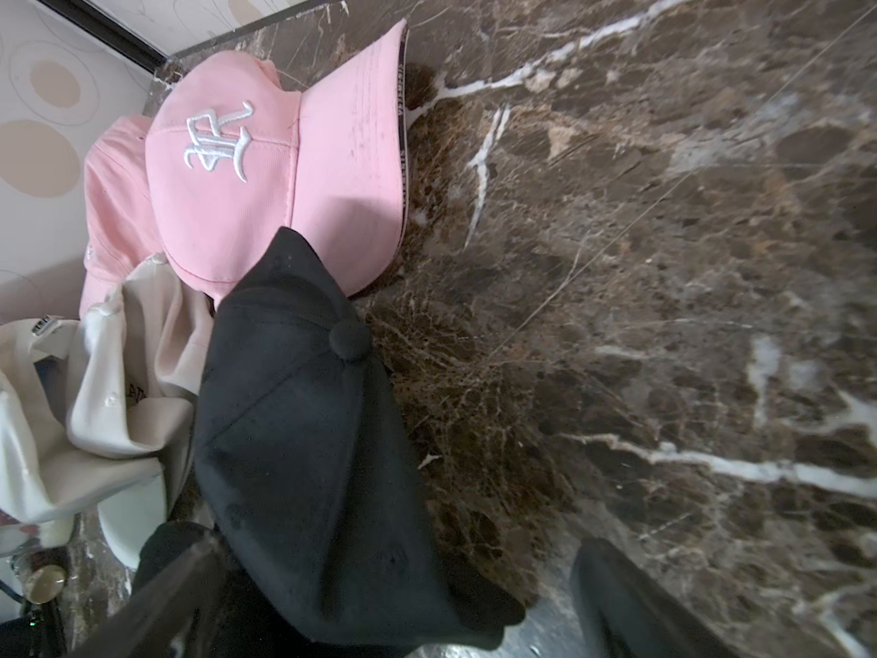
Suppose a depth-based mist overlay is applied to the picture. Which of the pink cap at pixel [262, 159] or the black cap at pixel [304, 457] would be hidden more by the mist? the pink cap
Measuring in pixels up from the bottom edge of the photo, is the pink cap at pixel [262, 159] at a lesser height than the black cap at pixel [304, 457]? no
